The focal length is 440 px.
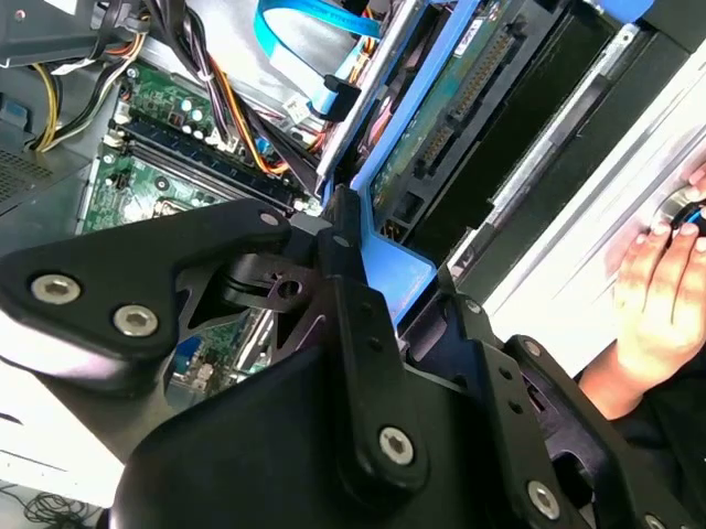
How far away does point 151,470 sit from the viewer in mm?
53

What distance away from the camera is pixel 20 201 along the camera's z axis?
0.281m

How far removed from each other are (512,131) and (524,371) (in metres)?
0.071

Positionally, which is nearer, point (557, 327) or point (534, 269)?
point (534, 269)

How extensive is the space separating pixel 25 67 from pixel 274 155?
0.198m

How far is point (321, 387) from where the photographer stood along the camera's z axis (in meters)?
0.076

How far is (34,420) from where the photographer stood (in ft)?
0.208

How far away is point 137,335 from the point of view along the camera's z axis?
64 millimetres

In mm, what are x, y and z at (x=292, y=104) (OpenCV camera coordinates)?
(-39, -105, 290)

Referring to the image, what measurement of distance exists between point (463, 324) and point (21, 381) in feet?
0.304

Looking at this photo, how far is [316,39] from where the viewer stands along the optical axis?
0.320 m

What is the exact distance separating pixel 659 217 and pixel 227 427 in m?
0.447

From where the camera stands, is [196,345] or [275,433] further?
[196,345]

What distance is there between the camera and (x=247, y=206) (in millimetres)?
108

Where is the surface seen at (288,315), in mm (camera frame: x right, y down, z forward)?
(-16, 14, 111)

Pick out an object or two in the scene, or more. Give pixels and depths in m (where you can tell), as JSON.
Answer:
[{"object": "black case wall", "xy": [620, 123], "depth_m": 0.179}, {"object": "motherboard", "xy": [156, 137], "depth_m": 0.323}, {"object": "silver slatted table", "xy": [661, 122], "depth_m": 0.353}, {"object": "disk", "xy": [447, 105], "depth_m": 0.132}, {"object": "blue ribbon cable", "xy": [321, 10]}]

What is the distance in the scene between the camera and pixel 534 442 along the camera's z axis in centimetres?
7.8
